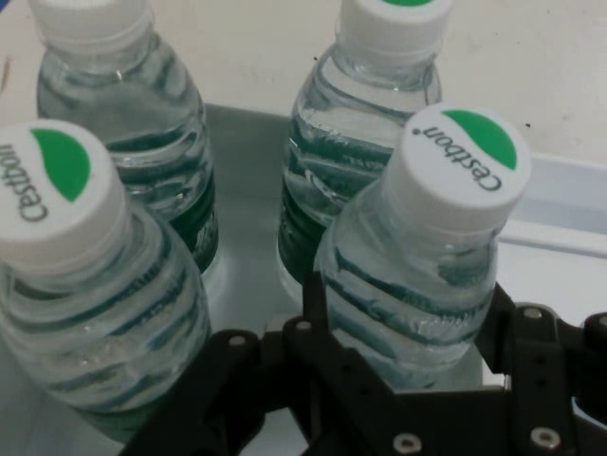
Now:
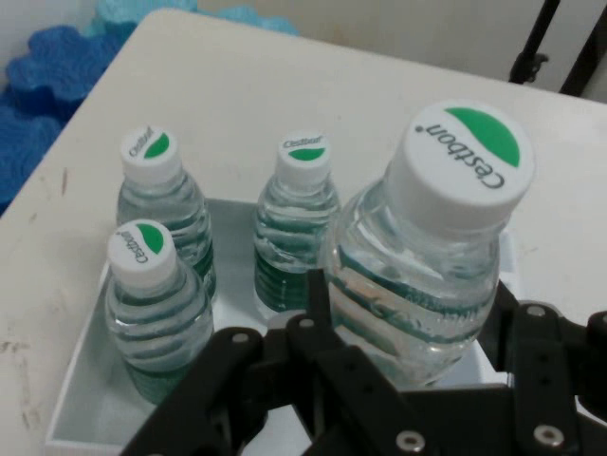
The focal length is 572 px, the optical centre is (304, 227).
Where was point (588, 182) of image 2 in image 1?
out of view
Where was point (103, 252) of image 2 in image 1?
hidden
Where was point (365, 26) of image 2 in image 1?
out of view
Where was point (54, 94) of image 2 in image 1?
out of view
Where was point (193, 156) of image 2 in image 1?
[195, 48]
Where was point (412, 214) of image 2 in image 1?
moved
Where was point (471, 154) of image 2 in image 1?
moved
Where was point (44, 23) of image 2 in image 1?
out of view
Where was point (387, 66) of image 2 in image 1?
out of view
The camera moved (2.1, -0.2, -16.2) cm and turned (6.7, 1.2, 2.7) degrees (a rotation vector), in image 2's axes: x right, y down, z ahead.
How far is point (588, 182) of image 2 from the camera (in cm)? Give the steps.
Match in image 1: out of view, so can't triangulate
Depth by eye ≈ 59.1 cm
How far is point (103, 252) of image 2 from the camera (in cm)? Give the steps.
Match in image 1: hidden, so can't triangulate
Depth by eye ≈ 50.2 cm
